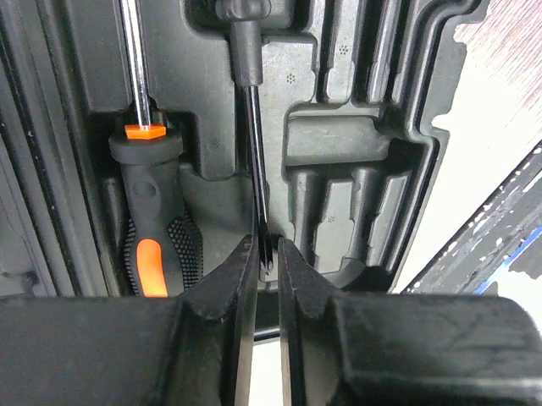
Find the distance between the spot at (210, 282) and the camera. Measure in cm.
around 9.1 cm
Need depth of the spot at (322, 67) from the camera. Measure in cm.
around 12.4 cm
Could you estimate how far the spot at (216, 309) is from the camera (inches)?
around 2.7 in
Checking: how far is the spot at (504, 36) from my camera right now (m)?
around 0.163 m
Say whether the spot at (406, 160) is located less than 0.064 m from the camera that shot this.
no
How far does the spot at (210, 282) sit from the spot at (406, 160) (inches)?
around 4.3 in
